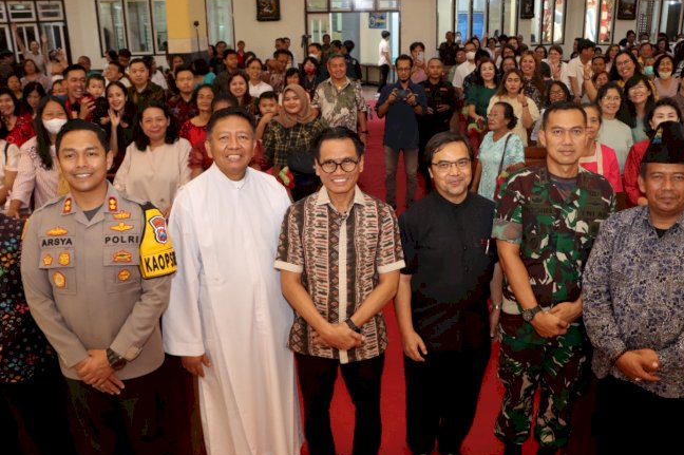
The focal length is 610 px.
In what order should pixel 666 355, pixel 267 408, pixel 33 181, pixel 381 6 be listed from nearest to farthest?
pixel 666 355
pixel 267 408
pixel 33 181
pixel 381 6

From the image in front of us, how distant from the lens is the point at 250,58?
25.0ft

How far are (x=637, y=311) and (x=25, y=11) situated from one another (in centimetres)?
1823

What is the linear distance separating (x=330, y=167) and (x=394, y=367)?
72.0 inches

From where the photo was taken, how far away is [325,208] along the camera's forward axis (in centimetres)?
236

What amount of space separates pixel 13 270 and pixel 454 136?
1.80 m

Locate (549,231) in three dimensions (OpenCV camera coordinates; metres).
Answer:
(0.80, 0.02, 2.31)

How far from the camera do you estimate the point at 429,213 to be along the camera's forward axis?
2437mm

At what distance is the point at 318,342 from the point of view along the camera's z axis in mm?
2395

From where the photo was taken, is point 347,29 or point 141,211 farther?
point 347,29

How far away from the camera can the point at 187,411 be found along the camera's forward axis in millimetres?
2729

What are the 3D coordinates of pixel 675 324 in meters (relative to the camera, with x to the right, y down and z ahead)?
(1.17, 0.34, 2.09)

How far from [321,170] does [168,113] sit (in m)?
1.84

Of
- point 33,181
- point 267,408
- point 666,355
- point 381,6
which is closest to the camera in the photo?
point 666,355

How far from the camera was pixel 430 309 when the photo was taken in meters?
2.49

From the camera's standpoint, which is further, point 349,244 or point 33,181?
point 33,181

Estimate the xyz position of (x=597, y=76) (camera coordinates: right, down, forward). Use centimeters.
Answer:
(301, -178, 703)

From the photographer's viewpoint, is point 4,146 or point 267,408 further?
point 4,146

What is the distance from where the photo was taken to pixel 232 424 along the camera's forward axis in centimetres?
262

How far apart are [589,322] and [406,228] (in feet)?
2.55

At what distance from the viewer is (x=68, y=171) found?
86.6 inches

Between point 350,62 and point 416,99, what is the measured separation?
192 inches

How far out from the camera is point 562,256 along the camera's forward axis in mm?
2319
